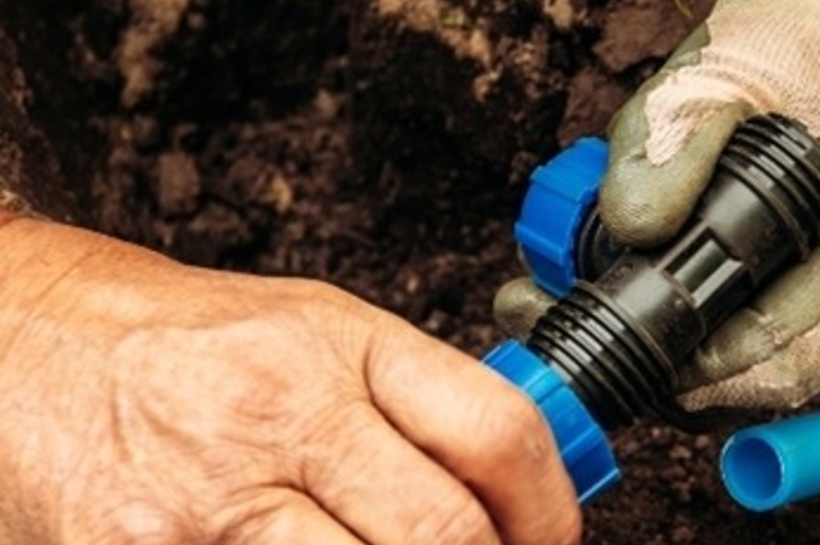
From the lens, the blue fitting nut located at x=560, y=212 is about 73 cm away.
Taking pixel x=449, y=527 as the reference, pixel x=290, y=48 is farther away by 32 cm.
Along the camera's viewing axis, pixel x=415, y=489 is 64 cm out.
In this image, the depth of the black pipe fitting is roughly 69 cm.
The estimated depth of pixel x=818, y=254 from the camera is 72 cm.
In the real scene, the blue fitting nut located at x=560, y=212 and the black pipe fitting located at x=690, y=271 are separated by 5 cm, point to point.
